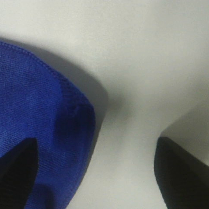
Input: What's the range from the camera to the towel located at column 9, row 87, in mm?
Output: Roughly 138 mm.
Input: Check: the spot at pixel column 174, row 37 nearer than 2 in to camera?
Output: no
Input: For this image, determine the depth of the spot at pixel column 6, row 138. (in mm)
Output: It's 147 mm away.
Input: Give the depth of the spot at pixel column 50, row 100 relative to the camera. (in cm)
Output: It's roughly 13.3 cm from the lens.
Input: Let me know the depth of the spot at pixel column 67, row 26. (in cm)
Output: Approximately 12.0 cm.
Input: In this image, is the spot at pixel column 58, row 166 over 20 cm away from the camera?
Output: no
